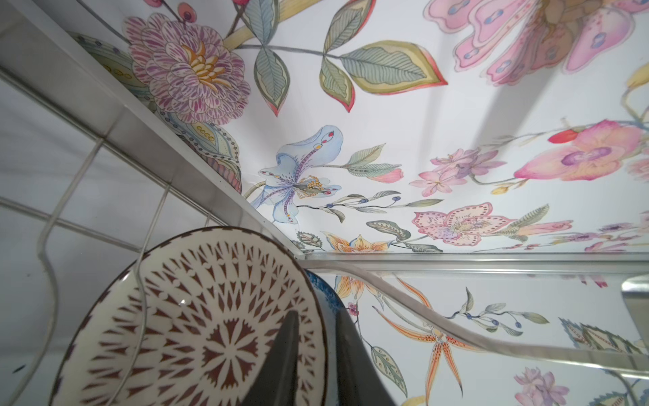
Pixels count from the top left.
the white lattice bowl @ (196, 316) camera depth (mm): 141
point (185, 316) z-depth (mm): 139
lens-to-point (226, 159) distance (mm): 262
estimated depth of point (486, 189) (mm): 296
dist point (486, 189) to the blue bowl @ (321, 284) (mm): 257
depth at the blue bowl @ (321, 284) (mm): 184
